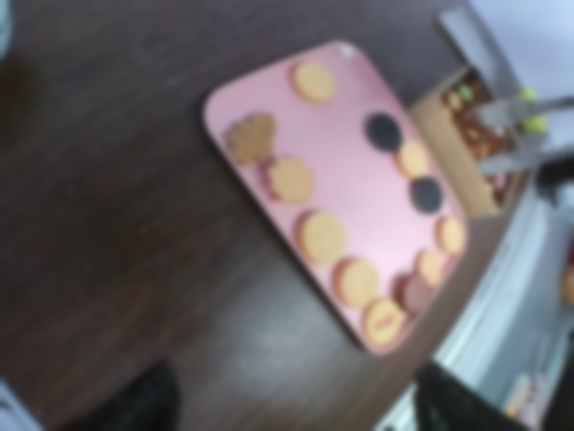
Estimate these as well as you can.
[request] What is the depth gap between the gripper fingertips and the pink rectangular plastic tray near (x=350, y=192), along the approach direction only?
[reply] Approximately 221 millimetres
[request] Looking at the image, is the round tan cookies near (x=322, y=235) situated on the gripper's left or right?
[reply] Right
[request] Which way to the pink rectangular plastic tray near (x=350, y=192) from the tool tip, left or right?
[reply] Right
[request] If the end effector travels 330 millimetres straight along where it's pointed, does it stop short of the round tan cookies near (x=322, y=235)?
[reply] No
